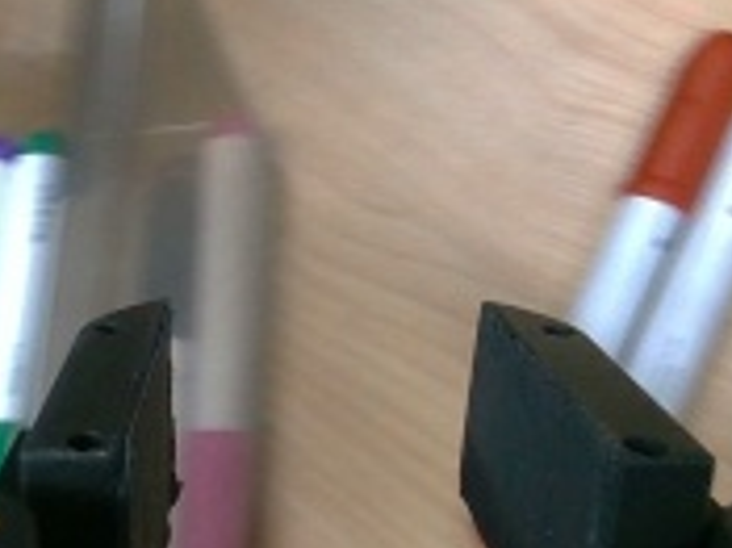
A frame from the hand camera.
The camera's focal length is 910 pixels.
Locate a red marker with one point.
<662, 177>
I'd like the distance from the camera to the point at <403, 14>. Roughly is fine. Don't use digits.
Twenty-seven centimetres
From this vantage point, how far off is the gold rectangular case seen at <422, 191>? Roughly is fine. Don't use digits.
Not in the image
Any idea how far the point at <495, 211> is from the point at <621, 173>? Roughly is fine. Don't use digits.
Three centimetres
